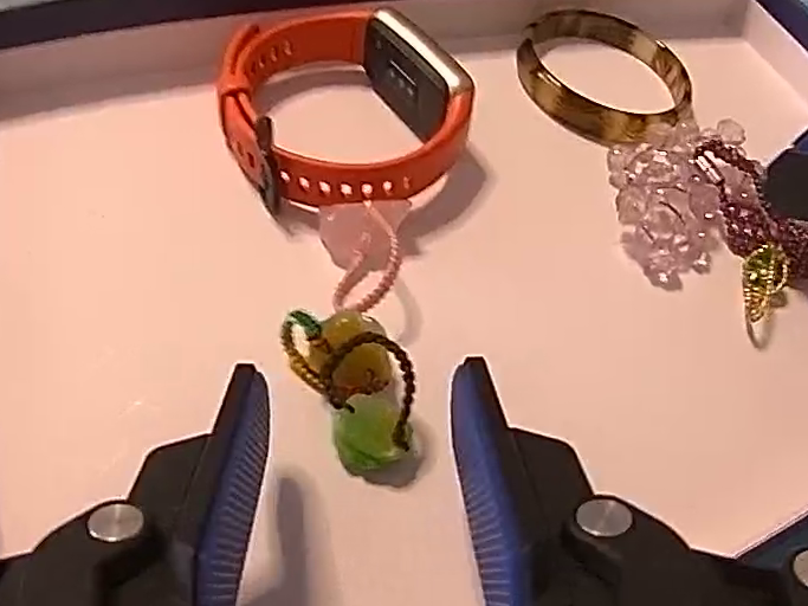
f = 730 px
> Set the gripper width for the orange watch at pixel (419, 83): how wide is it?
It's about 2.5 inches across.
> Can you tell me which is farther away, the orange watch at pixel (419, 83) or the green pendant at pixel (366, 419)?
The orange watch is the more distant one.
